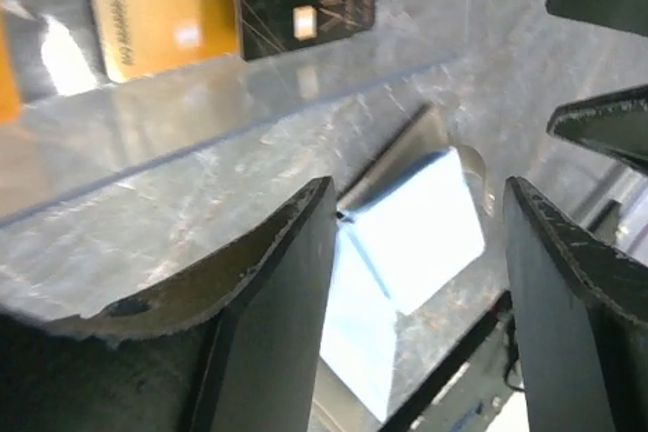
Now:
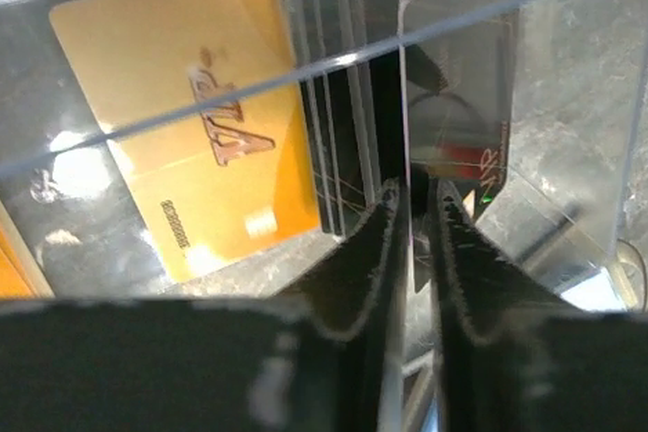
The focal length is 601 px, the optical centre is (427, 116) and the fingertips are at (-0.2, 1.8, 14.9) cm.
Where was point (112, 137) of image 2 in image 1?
out of view
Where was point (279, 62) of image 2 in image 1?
out of view
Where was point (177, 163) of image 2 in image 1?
out of view
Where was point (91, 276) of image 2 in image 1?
[39, 58]
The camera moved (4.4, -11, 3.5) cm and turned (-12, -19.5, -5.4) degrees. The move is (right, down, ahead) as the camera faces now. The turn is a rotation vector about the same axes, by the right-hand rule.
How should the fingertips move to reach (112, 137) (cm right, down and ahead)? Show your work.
Same point in image 1: out of view, so can't triangulate
Depth ≈ 14.2 cm
Right of the camera = (x - centre x) * depth / focal length = (112 - 427) * 14.2 / 601 = -7.4 cm
Down from the camera = (y - centre y) * depth / focal length = (137 - 116) * 14.2 / 601 = 0.5 cm
Offset = (right, down, depth) - fingertips = (-7.4, 0.5, 14.2) - (-0.2, 1.8, 14.9) = (-7.2, -1.3, -0.7) cm
Between the fingers? no
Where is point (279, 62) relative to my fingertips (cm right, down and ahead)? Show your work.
Same point in image 1: out of view, so can't triangulate
Depth ≈ 15.6 cm
Right of the camera = (x - centre x) * depth / focal length = (279 - 427) * 15.6 / 601 = -3.8 cm
Down from the camera = (y - centre y) * depth / focal length = (62 - 116) * 15.6 / 601 = -1.4 cm
Offset = (right, down, depth) - fingertips = (-3.8, -1.4, 15.6) - (-0.2, 1.8, 14.9) = (-3.6, -3.2, 0.7) cm
Between the fingers? no
